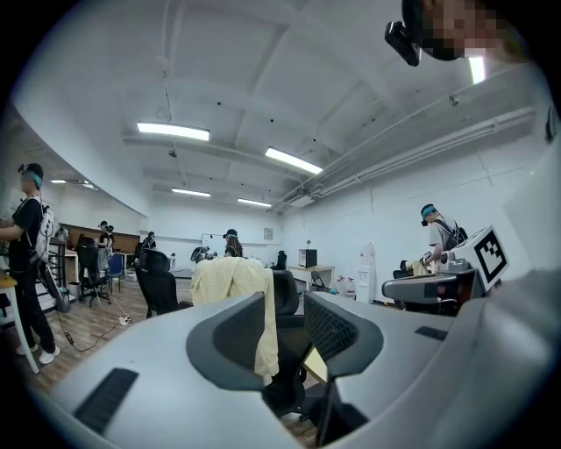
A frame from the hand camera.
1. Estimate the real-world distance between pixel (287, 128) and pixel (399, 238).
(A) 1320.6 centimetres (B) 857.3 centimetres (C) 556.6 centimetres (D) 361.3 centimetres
D
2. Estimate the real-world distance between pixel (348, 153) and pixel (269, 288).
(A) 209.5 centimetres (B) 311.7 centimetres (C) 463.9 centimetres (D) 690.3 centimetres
B
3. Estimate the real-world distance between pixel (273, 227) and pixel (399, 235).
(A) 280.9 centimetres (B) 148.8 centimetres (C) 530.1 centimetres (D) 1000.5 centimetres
C
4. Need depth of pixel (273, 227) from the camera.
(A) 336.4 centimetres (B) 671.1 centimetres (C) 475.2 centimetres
B
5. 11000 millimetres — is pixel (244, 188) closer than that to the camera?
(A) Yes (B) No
A
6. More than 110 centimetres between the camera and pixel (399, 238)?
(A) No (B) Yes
B
